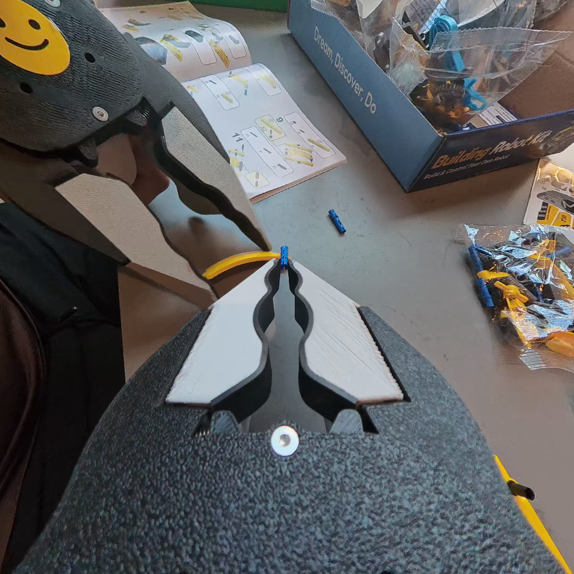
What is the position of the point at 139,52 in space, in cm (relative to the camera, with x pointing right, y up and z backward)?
(-7.4, 11.8, -12.1)

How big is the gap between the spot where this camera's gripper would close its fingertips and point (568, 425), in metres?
0.217

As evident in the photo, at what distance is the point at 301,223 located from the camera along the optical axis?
208mm

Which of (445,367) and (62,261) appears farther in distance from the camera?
(62,261)

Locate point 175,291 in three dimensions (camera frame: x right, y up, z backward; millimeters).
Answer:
(-65, -3, -140)

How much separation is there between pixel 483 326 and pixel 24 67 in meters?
0.293

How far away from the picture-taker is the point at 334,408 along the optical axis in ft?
0.225

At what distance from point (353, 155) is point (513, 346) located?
0.220 metres

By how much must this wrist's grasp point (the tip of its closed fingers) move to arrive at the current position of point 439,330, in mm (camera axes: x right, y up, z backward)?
(115, -47, -27)

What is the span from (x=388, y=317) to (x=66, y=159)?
20.8 centimetres

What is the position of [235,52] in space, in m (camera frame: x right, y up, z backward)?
(-0.060, 0.274, -0.281)

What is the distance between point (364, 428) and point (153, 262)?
0.122 metres

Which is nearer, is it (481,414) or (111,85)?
(111,85)

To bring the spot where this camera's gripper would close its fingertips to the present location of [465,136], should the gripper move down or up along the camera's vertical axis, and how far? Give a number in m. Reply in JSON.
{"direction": "up", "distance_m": 0.105}

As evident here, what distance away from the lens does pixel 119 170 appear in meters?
0.142

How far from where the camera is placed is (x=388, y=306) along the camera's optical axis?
0.603 ft

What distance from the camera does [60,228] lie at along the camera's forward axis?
0.341ft

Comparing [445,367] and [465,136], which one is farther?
[465,136]

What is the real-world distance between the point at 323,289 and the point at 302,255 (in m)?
0.091

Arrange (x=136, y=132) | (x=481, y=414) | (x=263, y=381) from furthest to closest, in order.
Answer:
1. (x=481, y=414)
2. (x=136, y=132)
3. (x=263, y=381)

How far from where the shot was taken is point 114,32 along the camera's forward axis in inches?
4.39

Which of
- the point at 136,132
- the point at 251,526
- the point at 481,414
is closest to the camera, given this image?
the point at 251,526

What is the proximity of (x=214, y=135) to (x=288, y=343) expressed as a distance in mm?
139

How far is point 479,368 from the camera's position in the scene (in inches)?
6.73

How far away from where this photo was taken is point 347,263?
0.196m

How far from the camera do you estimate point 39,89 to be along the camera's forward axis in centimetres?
9.6

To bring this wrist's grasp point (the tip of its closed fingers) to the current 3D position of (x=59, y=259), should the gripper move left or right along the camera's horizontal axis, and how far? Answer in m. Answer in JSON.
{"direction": "left", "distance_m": 0.261}
